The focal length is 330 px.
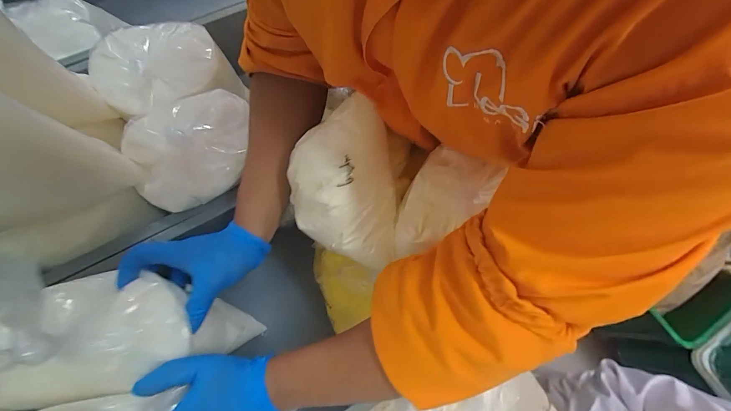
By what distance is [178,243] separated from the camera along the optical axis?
39.1 cm

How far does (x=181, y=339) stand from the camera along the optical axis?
0.342 m

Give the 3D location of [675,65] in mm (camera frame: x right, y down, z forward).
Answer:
(116, -53, 125)

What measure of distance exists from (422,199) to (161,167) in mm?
343

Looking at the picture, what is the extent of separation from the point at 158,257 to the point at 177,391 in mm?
145

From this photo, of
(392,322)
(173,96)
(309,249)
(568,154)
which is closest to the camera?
(568,154)

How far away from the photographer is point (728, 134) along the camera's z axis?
0.123m

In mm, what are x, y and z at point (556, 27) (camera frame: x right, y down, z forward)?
(87, -81, 151)

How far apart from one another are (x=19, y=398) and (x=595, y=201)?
0.470 m

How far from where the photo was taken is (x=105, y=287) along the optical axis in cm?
36.6

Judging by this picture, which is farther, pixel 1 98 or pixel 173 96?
pixel 173 96

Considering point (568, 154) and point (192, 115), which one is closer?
point (568, 154)

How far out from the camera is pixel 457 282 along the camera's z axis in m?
0.240

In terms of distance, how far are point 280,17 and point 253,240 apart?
0.824 feet

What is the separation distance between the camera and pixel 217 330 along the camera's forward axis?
419 mm

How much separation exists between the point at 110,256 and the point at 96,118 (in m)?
0.195

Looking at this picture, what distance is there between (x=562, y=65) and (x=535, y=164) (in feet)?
0.226

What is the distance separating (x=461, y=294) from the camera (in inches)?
9.23

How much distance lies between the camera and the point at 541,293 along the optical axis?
0.195 m

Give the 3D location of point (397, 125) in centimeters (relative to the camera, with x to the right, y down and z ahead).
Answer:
(3.5, -8.8, 36.5)

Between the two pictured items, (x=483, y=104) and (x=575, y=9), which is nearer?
(x=575, y=9)

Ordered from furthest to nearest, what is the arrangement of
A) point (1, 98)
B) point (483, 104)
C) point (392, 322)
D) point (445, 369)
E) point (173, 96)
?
point (173, 96) → point (1, 98) → point (392, 322) → point (445, 369) → point (483, 104)

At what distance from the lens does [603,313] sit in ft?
0.625
